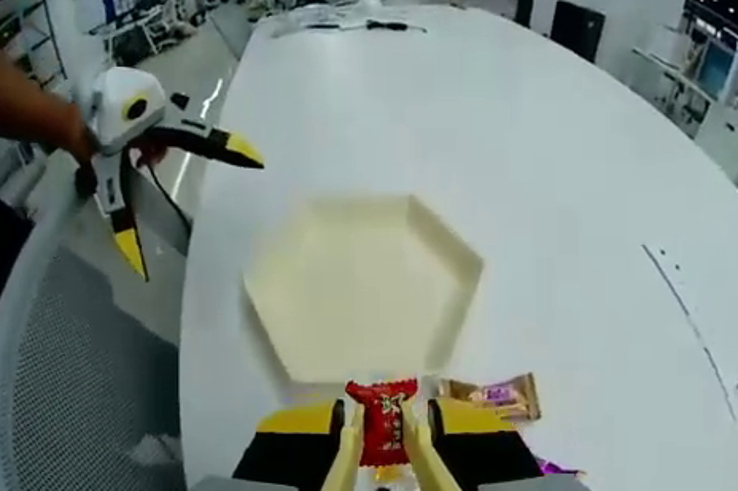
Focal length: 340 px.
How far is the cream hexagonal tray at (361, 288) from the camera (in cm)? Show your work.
True span: about 21.3 cm
Edge pixels: (249, 294), (478, 283)
Apparent span = sqrt((478 - 249)^2 + (294 - 283)^2) = 229 px
Depth = focal length * true span / apparent span = 340 * 21.3 / 229 = 31.6 cm
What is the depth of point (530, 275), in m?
0.34
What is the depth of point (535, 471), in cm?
6.0
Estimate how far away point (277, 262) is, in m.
0.32
